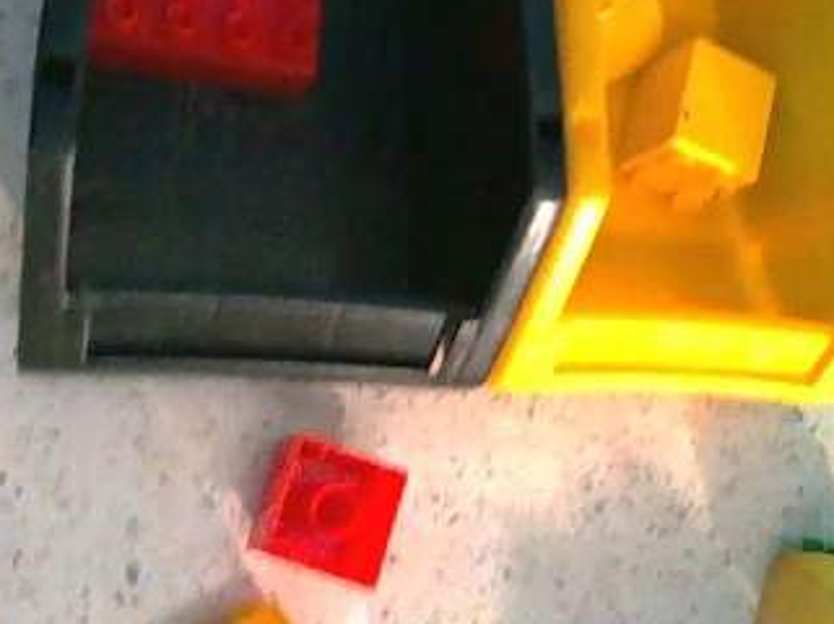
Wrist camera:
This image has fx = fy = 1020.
Suppose the photo fades out column by column, beginning on the left. Is the black bin seen at (50, 81) gone before the middle of the picture?
Answer: yes
If you stood opposite the camera facing the lens, which side is the black bin seen at (50, 81) on, left or right?
Answer: right
